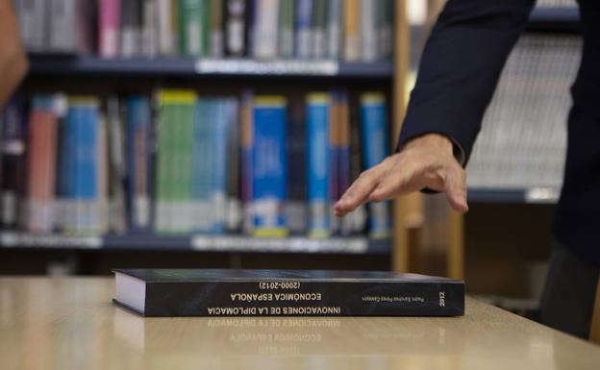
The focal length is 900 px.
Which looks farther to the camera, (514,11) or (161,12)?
(161,12)

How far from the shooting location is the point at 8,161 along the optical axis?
212 cm

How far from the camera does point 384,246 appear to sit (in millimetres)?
2062

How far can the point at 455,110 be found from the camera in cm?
110

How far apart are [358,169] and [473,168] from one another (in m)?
0.28

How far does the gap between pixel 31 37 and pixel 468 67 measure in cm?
123

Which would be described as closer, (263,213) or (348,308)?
(348,308)

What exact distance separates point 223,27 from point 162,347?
1.63m

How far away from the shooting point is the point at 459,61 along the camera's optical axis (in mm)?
1151

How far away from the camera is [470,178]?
6.54ft

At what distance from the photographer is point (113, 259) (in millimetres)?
2389

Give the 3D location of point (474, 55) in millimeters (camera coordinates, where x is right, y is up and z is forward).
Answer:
(224, 167, 1162)

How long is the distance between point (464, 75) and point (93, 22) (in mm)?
1270

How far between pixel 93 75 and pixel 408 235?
3.17 feet

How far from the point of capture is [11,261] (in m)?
2.40

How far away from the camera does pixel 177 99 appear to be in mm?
2137

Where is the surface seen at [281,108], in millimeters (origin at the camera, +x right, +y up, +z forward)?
(-44, 182, 2137)

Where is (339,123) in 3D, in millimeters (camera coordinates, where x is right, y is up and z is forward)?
(94, 145, 2133)

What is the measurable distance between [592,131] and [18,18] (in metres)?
1.38

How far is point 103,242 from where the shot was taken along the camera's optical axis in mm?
2049

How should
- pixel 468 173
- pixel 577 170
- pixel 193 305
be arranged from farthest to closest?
pixel 468 173, pixel 577 170, pixel 193 305

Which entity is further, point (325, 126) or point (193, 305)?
point (325, 126)

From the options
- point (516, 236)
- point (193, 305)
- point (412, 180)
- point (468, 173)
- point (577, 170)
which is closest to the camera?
point (193, 305)
